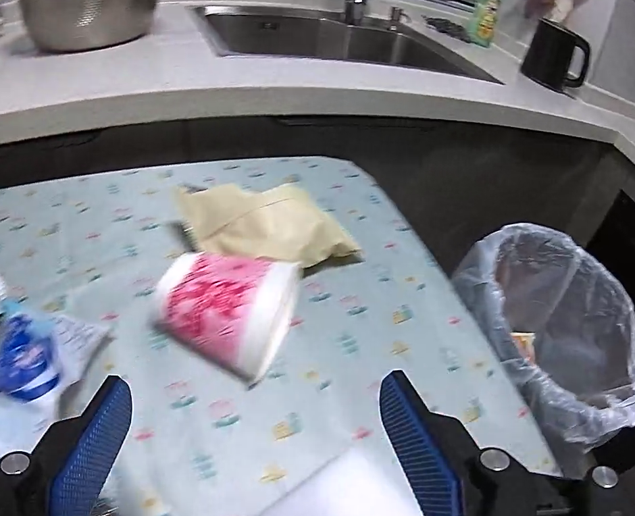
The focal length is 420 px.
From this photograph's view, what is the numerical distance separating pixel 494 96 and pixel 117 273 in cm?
65.1

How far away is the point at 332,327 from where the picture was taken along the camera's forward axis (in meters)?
0.309

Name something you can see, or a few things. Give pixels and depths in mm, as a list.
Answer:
- steel bowl (86,6): 445 mm
- sink (340,36): 910 mm
- black kettle (556,53): 808 mm
- pink-and-white paper cup (228,310): 251 mm
- counter (117,97): 398 mm
- patterned table (319,423): 251 mm

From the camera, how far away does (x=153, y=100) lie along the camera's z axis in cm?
41.9

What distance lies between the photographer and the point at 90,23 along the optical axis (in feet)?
1.542

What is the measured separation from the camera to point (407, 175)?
2.216ft

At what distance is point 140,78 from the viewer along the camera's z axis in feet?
1.427

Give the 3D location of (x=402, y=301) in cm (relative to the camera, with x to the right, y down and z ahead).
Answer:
(7.2, 3.6, 34.1)

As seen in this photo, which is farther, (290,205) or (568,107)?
(568,107)

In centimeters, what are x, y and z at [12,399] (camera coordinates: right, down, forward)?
(-16.4, 7.9, 17.2)

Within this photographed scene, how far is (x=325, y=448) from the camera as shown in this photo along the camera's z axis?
24.0cm

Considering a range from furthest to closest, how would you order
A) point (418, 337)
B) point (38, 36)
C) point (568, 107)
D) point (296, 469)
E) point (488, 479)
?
point (568, 107) → point (38, 36) → point (418, 337) → point (296, 469) → point (488, 479)

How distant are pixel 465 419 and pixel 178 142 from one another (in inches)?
17.11

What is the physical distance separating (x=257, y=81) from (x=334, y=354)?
13.55 inches

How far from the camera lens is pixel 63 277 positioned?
0.954 feet

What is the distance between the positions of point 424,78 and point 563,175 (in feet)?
1.643

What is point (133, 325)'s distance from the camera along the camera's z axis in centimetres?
27.5

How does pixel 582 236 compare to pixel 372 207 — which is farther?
pixel 582 236
